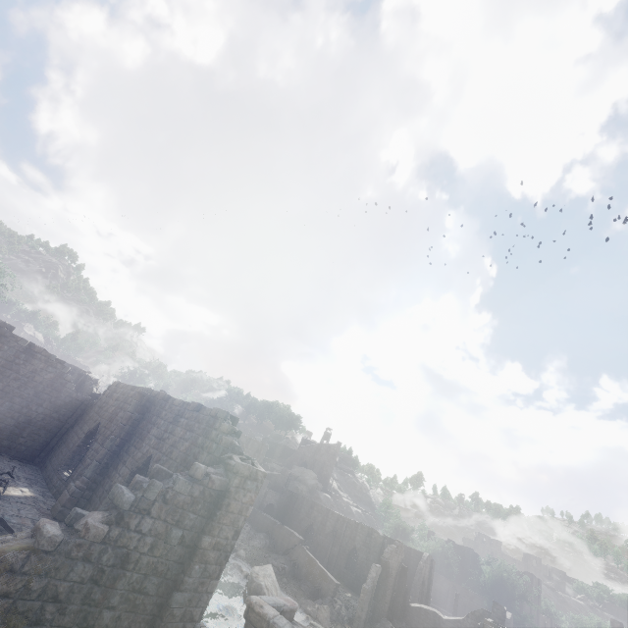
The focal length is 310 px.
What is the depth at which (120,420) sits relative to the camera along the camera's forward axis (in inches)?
733

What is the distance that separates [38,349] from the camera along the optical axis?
72.3ft

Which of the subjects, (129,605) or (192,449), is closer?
(129,605)

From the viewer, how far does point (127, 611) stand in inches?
327

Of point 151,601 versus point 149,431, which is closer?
point 151,601

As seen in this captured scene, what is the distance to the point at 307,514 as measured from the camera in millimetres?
49031

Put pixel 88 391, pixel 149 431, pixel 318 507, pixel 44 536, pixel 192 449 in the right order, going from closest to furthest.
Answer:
pixel 44 536 → pixel 192 449 → pixel 149 431 → pixel 88 391 → pixel 318 507

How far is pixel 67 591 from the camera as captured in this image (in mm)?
7457

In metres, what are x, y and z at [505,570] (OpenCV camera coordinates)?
(35.11, 46.96, 57.47)

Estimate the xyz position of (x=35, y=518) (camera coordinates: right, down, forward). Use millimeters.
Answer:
(-12272, 9025, 13852)

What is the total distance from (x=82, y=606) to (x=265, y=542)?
3849 cm

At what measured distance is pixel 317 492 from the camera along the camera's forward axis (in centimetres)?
7450

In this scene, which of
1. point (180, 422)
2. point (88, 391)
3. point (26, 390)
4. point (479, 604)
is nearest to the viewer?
point (180, 422)

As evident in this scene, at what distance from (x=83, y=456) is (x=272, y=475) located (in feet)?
133

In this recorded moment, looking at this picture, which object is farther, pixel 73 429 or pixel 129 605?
pixel 73 429

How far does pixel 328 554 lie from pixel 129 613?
43538mm

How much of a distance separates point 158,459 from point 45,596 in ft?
22.2

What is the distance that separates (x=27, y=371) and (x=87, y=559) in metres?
19.9

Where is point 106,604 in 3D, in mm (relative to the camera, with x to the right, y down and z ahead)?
(-5287, 7412, 8000)

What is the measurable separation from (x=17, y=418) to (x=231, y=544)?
20.5 m

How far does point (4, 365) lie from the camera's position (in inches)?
818

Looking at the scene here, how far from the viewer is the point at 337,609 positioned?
3145 centimetres
